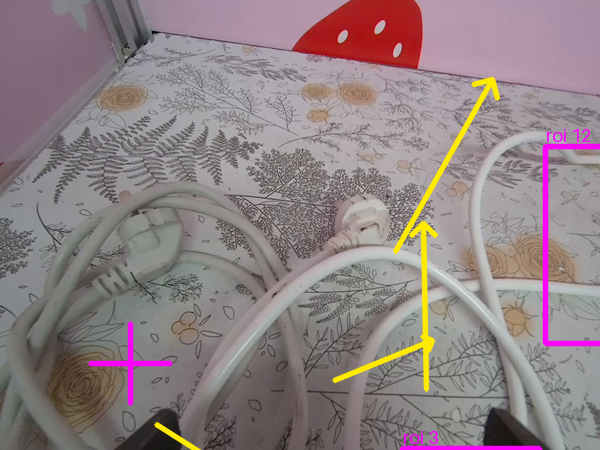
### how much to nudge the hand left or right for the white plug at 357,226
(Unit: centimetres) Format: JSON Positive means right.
{"right_cm": 1.5}

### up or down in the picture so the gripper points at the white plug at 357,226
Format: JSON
{"estimate": "up"}

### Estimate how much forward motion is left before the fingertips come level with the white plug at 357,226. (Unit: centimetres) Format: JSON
{"estimate_cm": 10.3}

